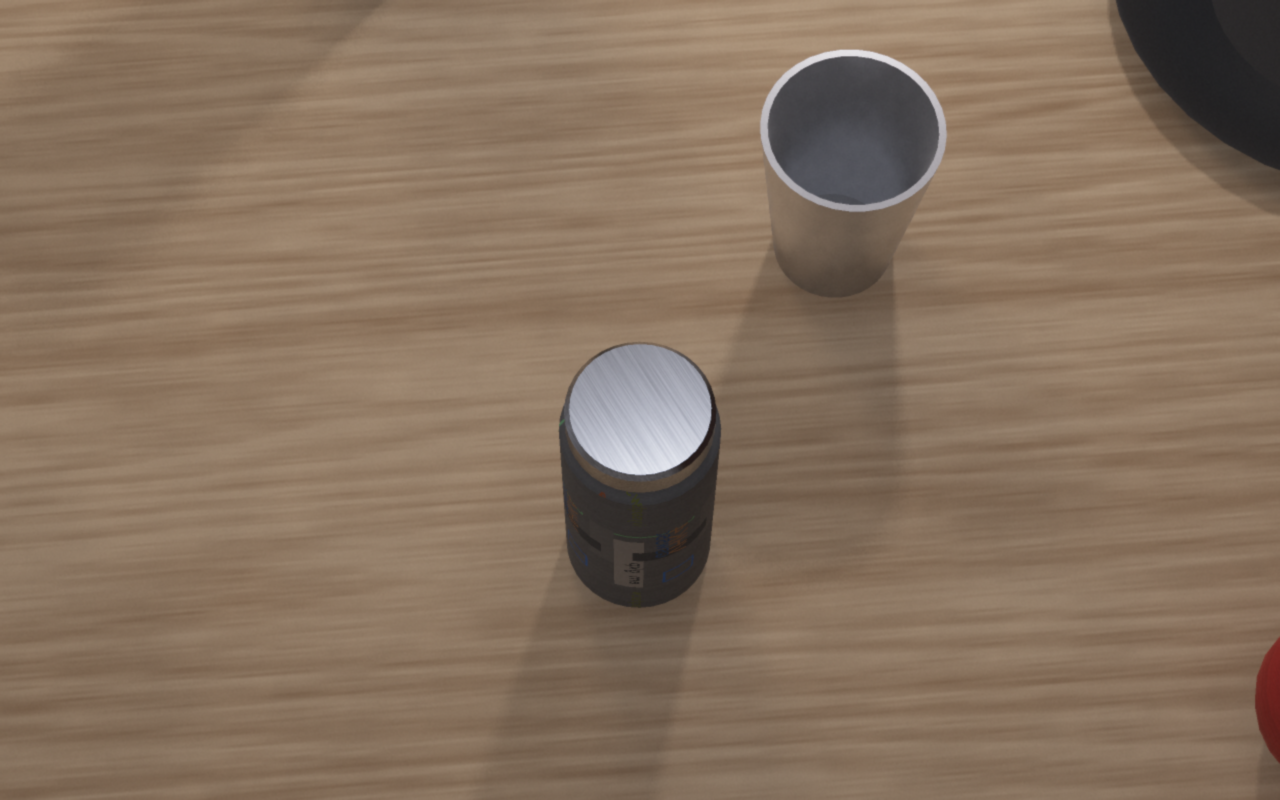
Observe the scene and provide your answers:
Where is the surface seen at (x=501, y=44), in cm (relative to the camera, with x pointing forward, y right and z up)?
(108.1, -6.6, 16.9)

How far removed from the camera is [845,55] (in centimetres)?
95.9

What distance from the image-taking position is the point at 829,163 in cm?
102.5

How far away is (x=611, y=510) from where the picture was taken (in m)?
0.862

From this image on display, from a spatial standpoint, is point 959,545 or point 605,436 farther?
point 959,545

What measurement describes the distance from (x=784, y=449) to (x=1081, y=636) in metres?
0.150

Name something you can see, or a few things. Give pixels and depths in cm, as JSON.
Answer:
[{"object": "jar", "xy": [639, 473], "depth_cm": 83.6}]

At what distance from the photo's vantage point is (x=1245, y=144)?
1.042 m

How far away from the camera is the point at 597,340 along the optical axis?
1019 millimetres

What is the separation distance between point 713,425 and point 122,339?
1.029ft

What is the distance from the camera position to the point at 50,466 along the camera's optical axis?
99.4 centimetres

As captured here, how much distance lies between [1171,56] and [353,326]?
40.0cm

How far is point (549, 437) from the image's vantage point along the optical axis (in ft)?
3.282

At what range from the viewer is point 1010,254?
1038mm

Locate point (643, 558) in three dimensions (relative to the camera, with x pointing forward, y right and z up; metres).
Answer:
(0.906, 0.001, -0.063)

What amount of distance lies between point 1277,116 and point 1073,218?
0.108m

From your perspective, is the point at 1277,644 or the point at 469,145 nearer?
the point at 1277,644

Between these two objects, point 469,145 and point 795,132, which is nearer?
point 795,132
